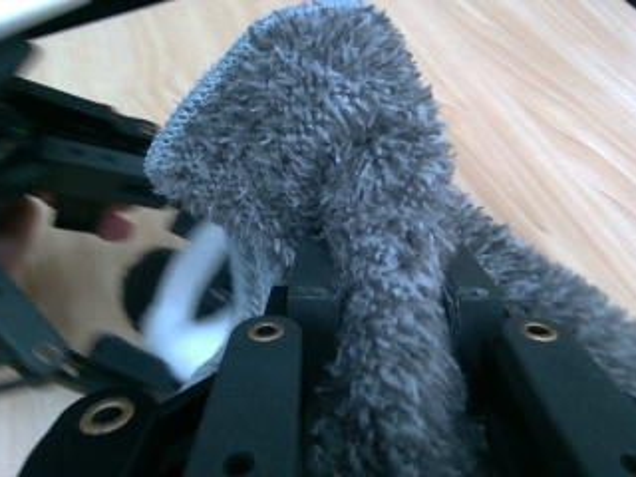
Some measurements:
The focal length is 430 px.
Depth to the spot at pixel [330, 311], please. Measure in millimetres. Just the number.
78
Compare the depth of the spot at pixel [597, 60] and the spot at pixel [623, 197]; which is closer to the camera?
spot at pixel [623, 197]
Estimate depth: the spot at pixel [80, 263]. Measure in millimetres. Just the number.
245
Could you work out the distance between the spot at pixel [623, 197] and the spot at pixel [80, 263] in millimetres? Just the number.
313
